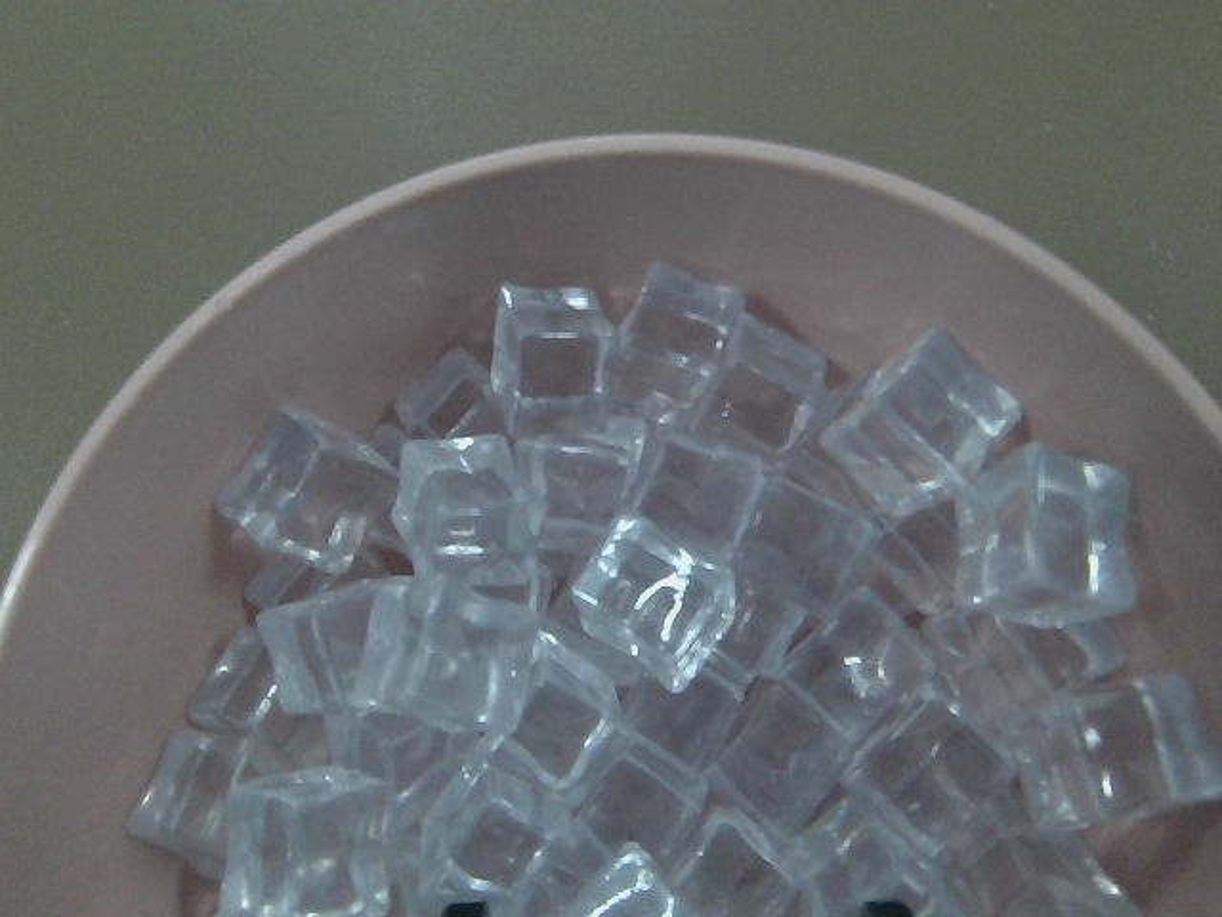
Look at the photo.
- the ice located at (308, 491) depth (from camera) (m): 0.165
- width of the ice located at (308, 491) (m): 0.025
